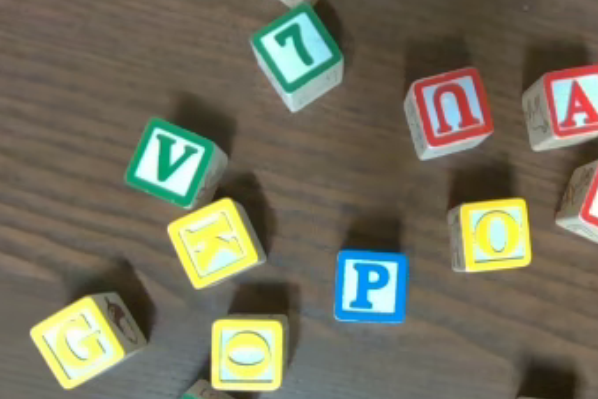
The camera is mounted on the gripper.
Query: Pushing the yellow cube seen at [87, 336] over toward the green-topped cube seen at [299, 53]: left or right, camera view?
Result: Right.
Query: If the yellow cube seen at [87, 336] got shoved away from the green-topped cube seen at [299, 53], would it move to the right from the camera's view?
Result: No.
